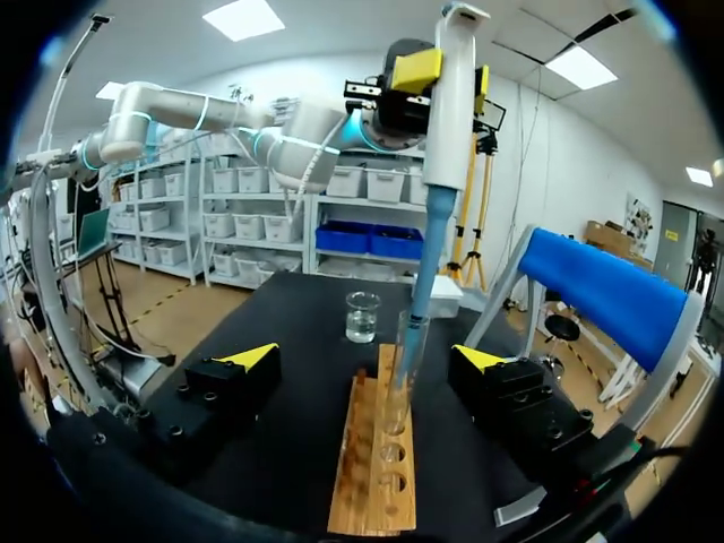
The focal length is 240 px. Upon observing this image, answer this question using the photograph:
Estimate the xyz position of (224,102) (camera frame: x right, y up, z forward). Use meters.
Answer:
(-0.380, 0.433, 0.443)

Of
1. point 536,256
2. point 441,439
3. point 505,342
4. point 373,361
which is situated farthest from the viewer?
point 505,342

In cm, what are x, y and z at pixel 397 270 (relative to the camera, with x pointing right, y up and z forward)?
(29.7, -6.4, 230.6)

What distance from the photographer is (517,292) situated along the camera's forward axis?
2.428 m

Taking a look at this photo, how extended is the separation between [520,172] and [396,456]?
2734mm

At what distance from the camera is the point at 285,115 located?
1.600m

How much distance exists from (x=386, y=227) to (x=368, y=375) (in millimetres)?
2017

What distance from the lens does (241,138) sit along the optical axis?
535 mm

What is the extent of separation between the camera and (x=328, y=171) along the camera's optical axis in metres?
0.365

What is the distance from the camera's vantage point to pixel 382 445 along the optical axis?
0.534 ft

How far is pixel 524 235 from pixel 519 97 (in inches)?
110.82

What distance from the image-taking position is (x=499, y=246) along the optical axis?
230.5cm

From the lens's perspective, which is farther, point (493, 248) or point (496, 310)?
point (493, 248)

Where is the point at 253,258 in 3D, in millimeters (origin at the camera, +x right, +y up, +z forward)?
(-1076, 55, 2098)

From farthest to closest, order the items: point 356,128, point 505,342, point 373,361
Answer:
point 505,342 → point 373,361 → point 356,128

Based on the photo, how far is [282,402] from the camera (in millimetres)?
284

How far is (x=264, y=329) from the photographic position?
1.465 ft

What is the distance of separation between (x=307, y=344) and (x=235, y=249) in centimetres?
227.5

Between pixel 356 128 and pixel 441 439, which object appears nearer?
pixel 441 439

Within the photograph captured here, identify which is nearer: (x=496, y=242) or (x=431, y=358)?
(x=431, y=358)

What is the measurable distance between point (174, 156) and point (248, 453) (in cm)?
280.6

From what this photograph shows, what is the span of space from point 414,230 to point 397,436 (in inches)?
86.37

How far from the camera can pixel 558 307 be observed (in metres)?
1.649
